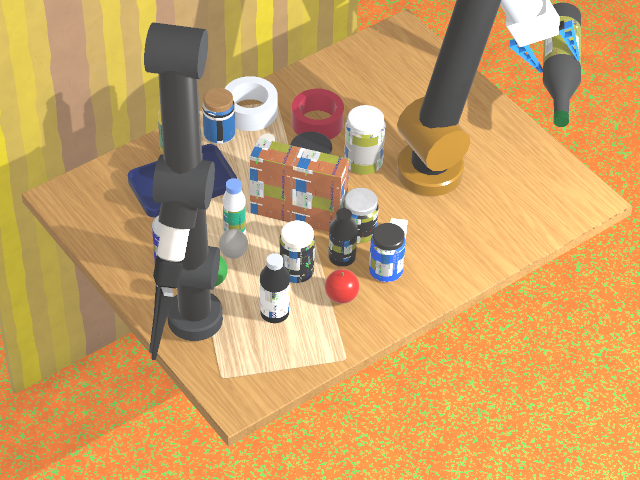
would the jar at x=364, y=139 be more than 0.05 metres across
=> yes
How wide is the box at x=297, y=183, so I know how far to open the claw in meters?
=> approx. 0.19 metres
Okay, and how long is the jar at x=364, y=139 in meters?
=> approx. 0.14 metres
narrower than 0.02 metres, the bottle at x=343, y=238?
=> no
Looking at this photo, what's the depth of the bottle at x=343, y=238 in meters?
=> approx. 3.43 metres
